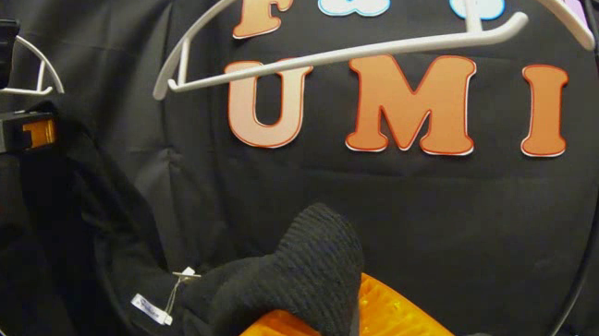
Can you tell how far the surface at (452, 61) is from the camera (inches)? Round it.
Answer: 30 in
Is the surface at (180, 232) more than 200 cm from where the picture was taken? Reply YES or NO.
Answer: NO
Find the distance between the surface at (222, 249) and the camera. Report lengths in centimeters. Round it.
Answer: 117 cm
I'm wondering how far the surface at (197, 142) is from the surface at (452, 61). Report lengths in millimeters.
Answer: 970 mm
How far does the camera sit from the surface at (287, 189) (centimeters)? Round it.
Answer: 101 cm
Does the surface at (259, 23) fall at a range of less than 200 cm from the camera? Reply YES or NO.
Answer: YES
